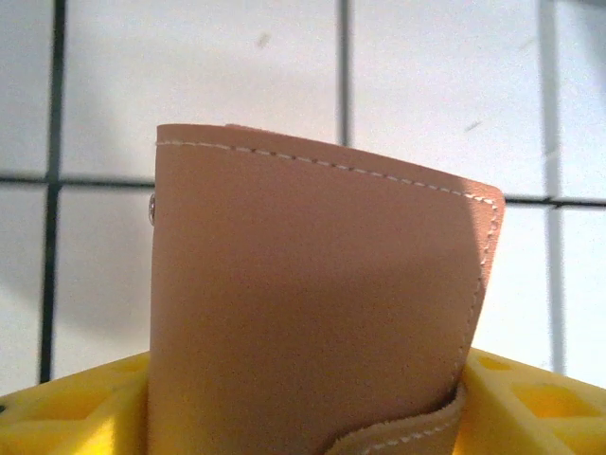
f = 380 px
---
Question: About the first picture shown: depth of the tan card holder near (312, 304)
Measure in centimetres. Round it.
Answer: Roughly 6 centimeters.

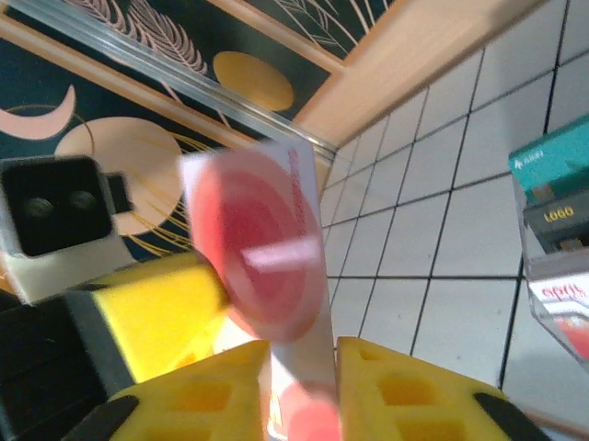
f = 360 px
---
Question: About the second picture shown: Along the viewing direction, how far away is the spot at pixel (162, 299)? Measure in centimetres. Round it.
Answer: Roughly 11 centimeters.

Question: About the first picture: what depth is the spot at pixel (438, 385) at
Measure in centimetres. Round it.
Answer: Roughly 7 centimeters.

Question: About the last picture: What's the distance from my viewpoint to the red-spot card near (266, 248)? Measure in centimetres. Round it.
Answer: Roughly 9 centimeters.

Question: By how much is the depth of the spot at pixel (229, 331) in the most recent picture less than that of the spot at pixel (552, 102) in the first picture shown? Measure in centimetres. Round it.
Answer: 6 centimeters.

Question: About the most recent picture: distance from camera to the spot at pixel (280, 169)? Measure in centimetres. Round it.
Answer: Roughly 9 centimeters.

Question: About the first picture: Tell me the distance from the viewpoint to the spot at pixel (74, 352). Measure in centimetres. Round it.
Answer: Roughly 12 centimeters.

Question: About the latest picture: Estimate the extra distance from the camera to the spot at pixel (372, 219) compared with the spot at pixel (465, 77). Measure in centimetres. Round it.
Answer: Roughly 8 centimeters.

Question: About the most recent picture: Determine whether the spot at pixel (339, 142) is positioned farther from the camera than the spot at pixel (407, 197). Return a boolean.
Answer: True

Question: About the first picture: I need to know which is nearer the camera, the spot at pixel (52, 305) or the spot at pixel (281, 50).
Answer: The spot at pixel (52, 305).

